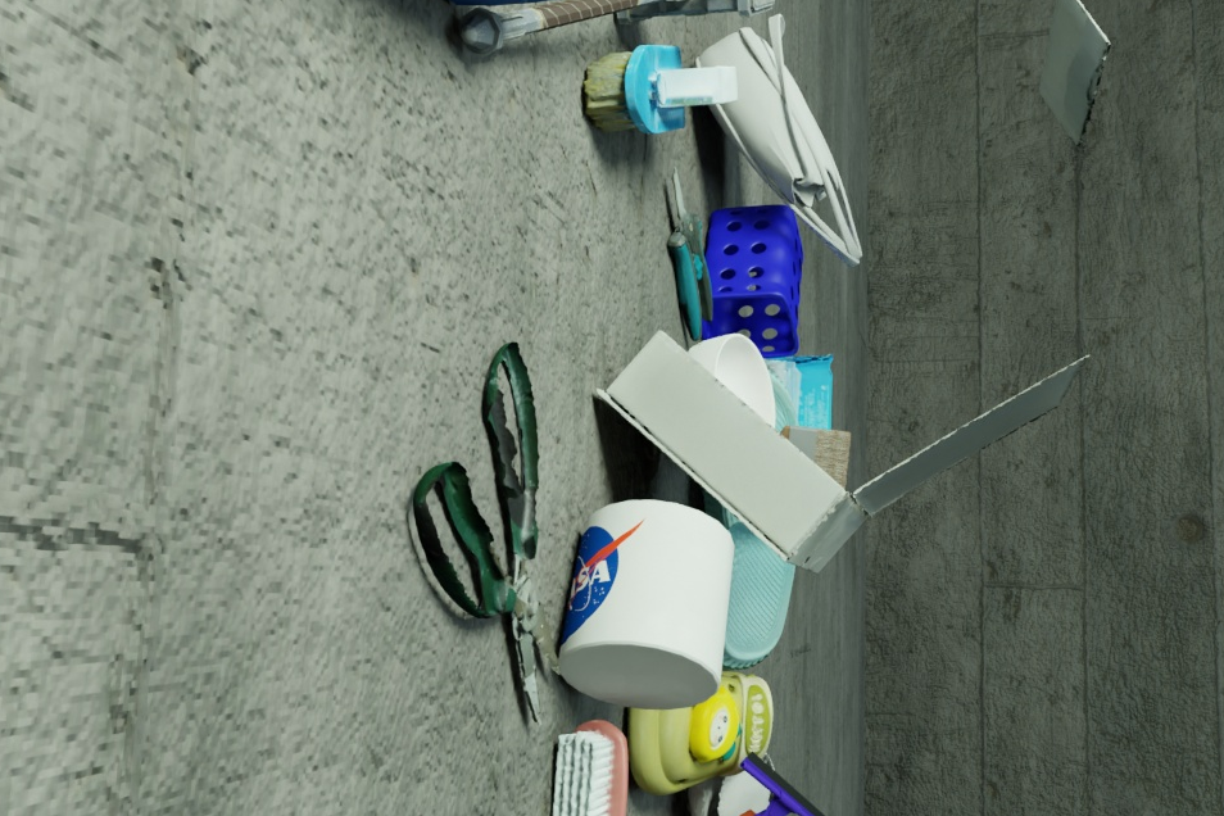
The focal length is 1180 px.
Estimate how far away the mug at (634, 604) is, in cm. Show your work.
Edges: (645, 500), (645, 709)
Physical size across the view ≈ 12.3 cm
Size in pixels = 709 − 500 = 209 px
Distance = focal length × physical size ÷ size in pixels = 1180 × 12.3 ÷ 209 = 69.4 cm
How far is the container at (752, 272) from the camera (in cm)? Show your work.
Edges: (771, 204), (767, 358)
Physical size across the view ≈ 13.8 cm
Size in pixels = √((771 − 767)² + (358 − 204)²) = 154 px
Distance = focal length × physical size ÷ size in pixels = 1180 × 13.8 ÷ 154 = 105.7 cm
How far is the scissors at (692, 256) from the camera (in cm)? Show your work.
Edges: (677, 170), (690, 340)
Physical size across the view ≈ 13.8 cm
Size in pixels = √((690 − 677)² + (340 − 170)²) = 170 px
Distance = focal length × physical size ÷ size in pixels = 1180 × 13.8 ÷ 170 = 95.8 cm
